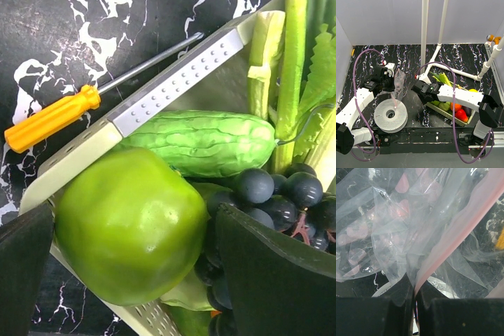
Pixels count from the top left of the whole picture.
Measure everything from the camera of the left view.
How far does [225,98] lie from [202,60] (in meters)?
0.051

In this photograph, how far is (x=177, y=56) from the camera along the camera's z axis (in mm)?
232

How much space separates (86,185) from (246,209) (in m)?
0.077

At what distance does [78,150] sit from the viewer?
0.457 ft

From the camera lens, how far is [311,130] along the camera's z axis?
182 millimetres

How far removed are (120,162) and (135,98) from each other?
0.037 meters

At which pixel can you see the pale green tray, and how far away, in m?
(176, 76), 0.150 m

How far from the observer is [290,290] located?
7.9 cm

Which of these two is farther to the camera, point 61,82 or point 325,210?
point 61,82

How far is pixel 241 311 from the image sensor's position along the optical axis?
0.114 metres

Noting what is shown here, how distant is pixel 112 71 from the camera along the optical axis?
217mm

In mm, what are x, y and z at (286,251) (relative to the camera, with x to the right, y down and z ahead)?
(34, 24, 90)

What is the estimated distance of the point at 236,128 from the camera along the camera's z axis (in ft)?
0.560

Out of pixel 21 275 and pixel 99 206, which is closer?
pixel 21 275

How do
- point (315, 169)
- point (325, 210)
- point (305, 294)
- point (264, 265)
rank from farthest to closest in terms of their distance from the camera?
point (315, 169), point (325, 210), point (264, 265), point (305, 294)

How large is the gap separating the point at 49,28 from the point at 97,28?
1.23 inches

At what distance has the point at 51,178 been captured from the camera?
5.42 inches

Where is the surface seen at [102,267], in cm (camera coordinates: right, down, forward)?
(-2.8, 4.1, 12.3)
